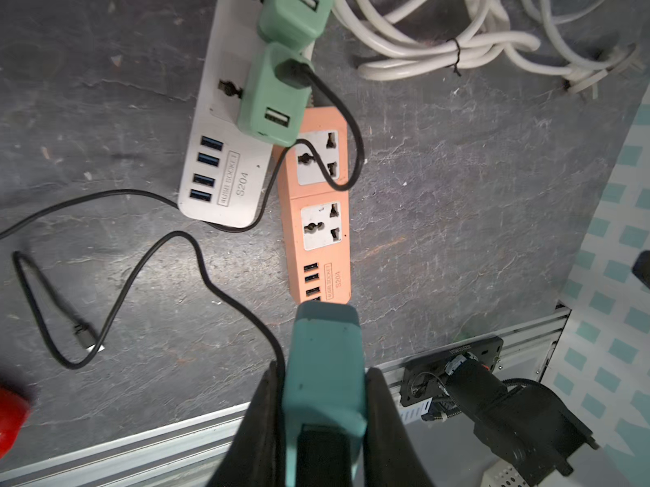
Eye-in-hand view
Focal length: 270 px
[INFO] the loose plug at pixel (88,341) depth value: 20 centimetres
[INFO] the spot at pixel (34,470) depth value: 22 centimetres
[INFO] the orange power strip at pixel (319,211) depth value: 21 centimetres
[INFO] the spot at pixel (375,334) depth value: 33 centimetres
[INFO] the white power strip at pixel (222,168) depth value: 17 centimetres
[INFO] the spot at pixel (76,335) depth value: 19 centimetres
